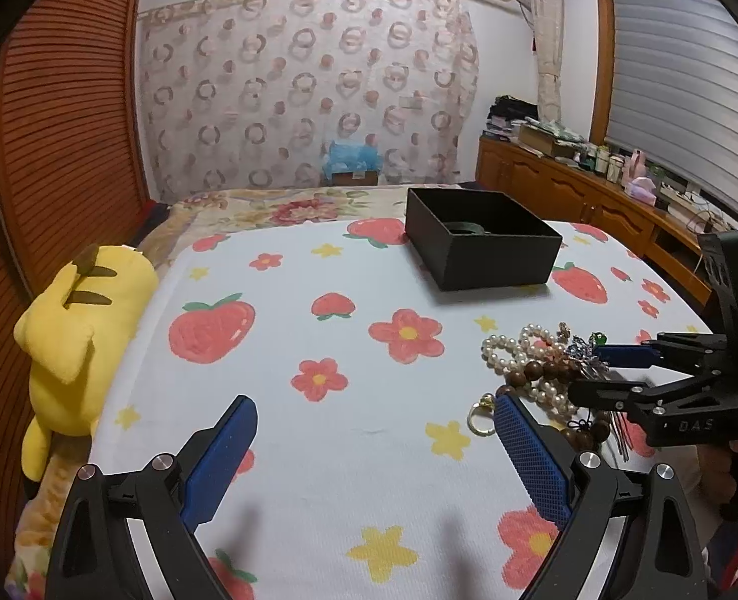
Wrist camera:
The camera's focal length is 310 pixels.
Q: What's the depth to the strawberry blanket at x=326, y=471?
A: Approx. 0.144 m
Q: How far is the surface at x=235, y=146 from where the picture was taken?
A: Approx. 1.739 m
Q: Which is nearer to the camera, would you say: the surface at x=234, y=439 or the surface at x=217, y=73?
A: The surface at x=234, y=439
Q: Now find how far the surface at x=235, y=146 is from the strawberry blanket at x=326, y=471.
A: Approx. 2.135 m
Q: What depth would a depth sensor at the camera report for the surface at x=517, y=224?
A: Approx. 0.329 m
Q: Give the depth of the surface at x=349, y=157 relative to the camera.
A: Approx. 1.921 m
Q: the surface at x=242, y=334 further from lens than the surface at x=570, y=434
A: Yes
